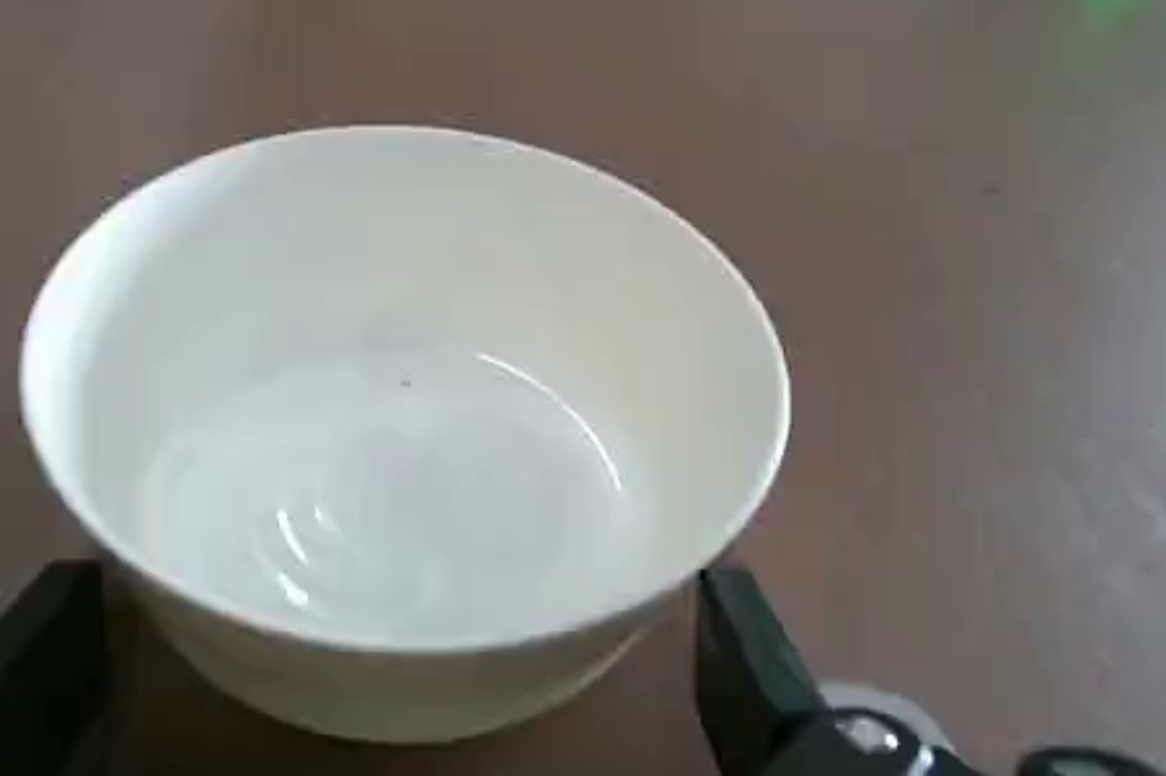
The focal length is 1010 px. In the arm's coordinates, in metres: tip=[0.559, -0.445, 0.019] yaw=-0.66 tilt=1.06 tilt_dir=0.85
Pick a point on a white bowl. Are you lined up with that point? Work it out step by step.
White bowl: pixel (409, 404)
Going straight down, the gripper lands at: (398, 621)
Gap right in the picture: about -0.001 m
Gap up in the picture: about 0.042 m
Picture right, in the arm's axes = (cos(yaw), sin(yaw)) = (cos(-0.66), sin(-0.66)) = (0.790, -0.613)
Picture up, in the arm's axes = (-sin(yaw), cos(yaw)) = (0.613, 0.790)
Move = gap right * picture right + gap up * picture up = -0.001 * (0.790, -0.613) + 0.042 * (0.613, 0.790) = (0.025, 0.034) m
Target = tip + move = (0.559, -0.445) + (0.025, 0.034) = (0.584, -0.411) m
Distance to move = sqrt(0.025^2 + 0.034^2) = 0.042 m
Lined up (within 0.02 m)? 0.042 >= 0.02, so no
